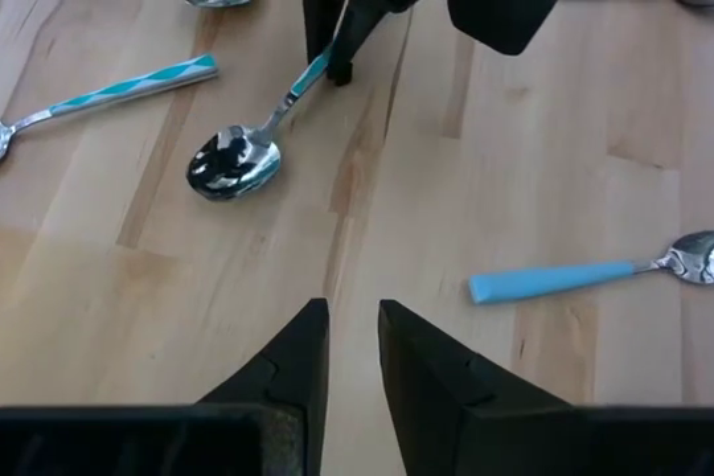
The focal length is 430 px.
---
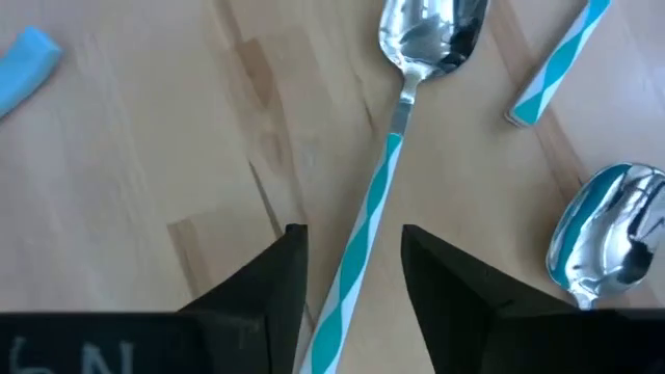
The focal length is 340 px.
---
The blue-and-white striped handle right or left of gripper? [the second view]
right

